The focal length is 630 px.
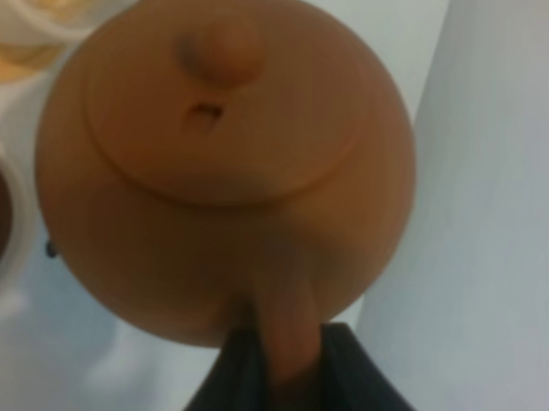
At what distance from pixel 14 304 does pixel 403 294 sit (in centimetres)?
33.8

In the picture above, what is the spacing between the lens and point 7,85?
0.685ft

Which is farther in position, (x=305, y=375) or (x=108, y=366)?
(x=108, y=366)

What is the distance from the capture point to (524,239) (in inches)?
19.02

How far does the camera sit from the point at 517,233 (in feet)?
1.589

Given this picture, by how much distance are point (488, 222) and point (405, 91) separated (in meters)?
0.120

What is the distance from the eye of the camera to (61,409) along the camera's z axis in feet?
0.804

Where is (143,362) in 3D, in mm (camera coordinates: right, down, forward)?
(-58, 69, 279)

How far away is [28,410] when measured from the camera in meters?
0.233

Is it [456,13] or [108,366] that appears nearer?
[108,366]

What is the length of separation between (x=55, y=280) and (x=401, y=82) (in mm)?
313

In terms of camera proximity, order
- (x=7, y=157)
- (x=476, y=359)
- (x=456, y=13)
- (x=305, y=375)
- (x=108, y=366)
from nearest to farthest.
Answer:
(x=305, y=375) < (x=7, y=157) < (x=108, y=366) < (x=476, y=359) < (x=456, y=13)

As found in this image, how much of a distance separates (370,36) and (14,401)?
0.308 metres

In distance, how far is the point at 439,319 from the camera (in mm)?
488

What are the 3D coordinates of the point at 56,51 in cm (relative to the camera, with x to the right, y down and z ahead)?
(-7.6, -5.4, 21.9)

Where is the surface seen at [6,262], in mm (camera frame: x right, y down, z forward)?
(-73, 16, 173)

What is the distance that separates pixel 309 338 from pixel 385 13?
0.373 meters

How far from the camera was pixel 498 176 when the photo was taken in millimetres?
492

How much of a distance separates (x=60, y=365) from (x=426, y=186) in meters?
0.341

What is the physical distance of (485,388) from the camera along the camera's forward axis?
1.555 ft

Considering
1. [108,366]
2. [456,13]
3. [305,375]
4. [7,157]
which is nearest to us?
[305,375]

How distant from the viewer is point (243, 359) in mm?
100
